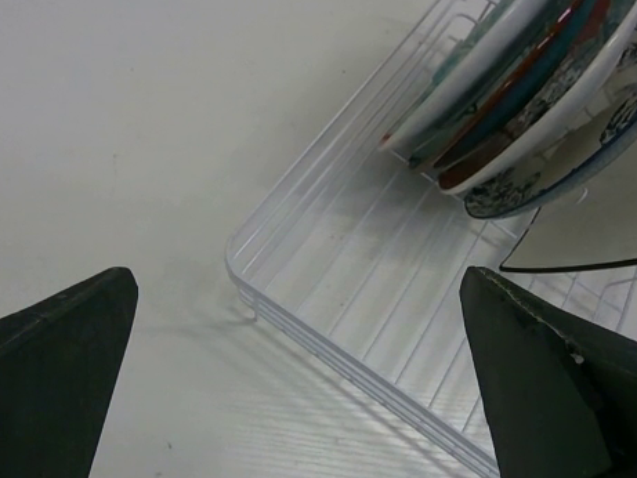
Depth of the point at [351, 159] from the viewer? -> Measured from the camera, the point at [351, 159] is 18.7 in away.
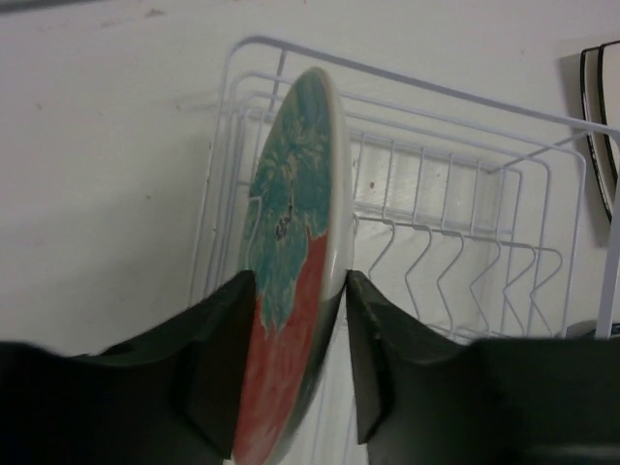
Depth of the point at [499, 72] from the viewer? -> Measured from the camera, the point at [499, 72] is 14.8 in away.
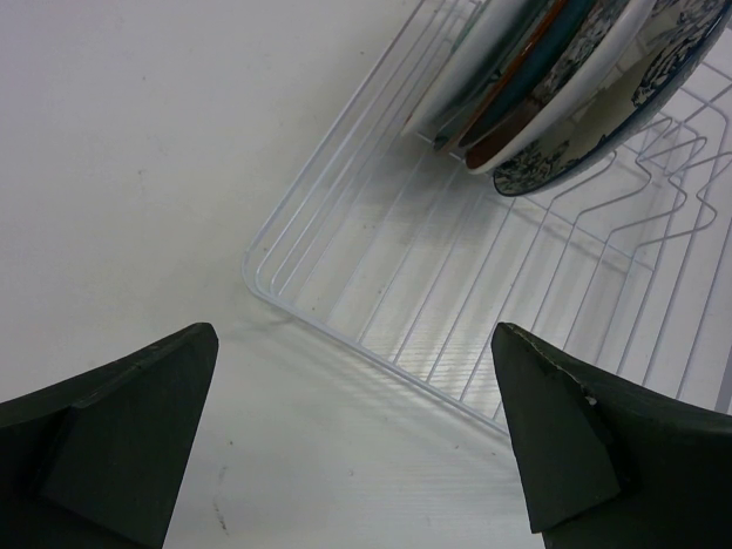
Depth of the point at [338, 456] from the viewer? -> Measured from the camera, the point at [338, 456] is 13.1 in away.
